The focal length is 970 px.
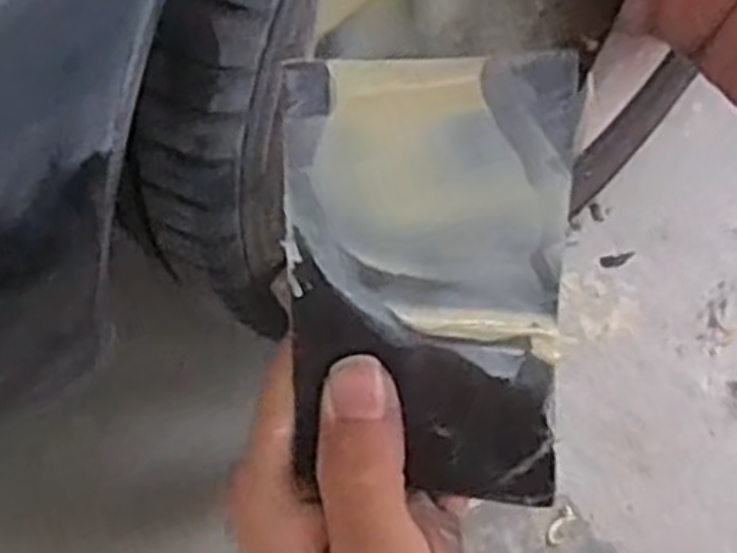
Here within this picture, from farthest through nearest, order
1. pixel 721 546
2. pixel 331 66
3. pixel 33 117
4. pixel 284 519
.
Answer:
pixel 721 546
pixel 33 117
pixel 284 519
pixel 331 66

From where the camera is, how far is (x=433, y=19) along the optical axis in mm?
224

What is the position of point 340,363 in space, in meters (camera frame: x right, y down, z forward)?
(-0.007, 0.023, 0.252)

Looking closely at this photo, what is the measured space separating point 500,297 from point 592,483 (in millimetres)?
607

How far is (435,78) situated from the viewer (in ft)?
0.769

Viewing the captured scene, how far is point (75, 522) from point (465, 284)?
25.97 inches

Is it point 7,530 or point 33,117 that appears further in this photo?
point 7,530

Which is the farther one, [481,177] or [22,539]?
[22,539]

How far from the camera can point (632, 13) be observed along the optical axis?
23.6 centimetres

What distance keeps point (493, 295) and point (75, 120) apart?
0.181m

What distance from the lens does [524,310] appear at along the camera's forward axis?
26.0 centimetres

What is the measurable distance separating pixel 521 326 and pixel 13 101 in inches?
7.51

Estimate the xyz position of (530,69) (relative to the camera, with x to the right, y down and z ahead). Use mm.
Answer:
(41, -52, 242)

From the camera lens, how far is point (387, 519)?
0.248 metres

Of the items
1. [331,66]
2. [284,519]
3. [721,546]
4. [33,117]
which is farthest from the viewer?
[721,546]

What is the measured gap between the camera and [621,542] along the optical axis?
0.806 meters

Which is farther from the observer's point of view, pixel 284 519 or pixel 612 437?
pixel 612 437

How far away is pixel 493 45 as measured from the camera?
235 millimetres

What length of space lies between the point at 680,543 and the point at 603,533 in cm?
6.3

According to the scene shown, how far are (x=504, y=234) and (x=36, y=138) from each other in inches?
7.24

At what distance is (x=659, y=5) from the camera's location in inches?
9.27

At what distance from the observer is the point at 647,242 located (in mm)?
919

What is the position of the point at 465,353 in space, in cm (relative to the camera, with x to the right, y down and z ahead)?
(2.6, 2.1, 26.2)
